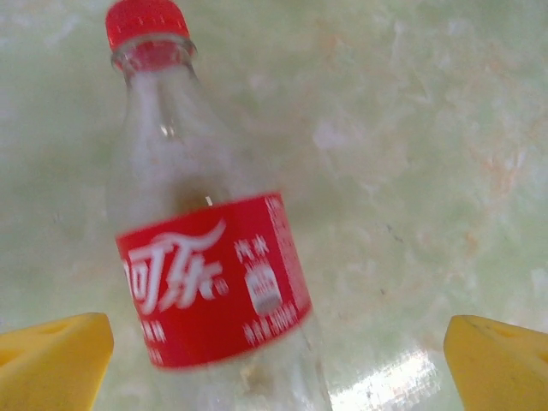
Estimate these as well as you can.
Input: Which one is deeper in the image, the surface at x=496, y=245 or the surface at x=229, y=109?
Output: The surface at x=496, y=245
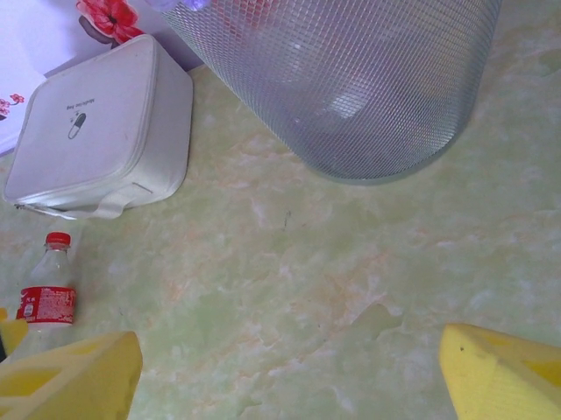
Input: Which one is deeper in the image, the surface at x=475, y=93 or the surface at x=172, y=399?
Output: The surface at x=172, y=399
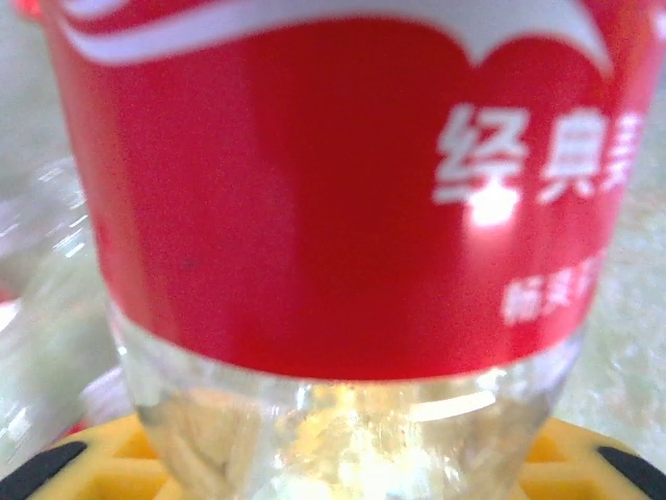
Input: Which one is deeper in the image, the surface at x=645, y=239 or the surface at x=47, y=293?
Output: The surface at x=645, y=239
